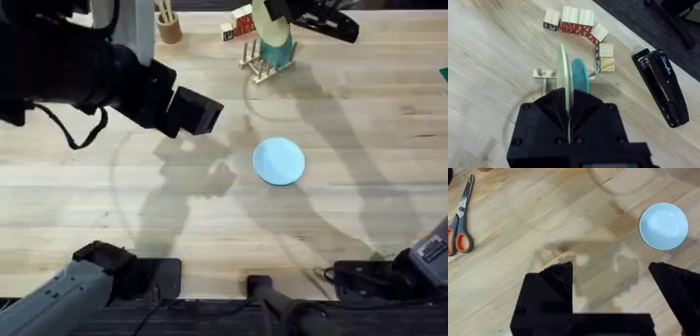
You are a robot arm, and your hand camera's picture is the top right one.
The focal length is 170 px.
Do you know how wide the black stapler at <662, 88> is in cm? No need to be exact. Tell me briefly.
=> Just about 6 centimeters.
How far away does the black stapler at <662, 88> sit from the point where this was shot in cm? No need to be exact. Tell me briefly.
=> Somewhere near 35 centimeters.
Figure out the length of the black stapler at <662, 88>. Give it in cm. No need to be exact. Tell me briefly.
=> Maybe 17 centimeters.
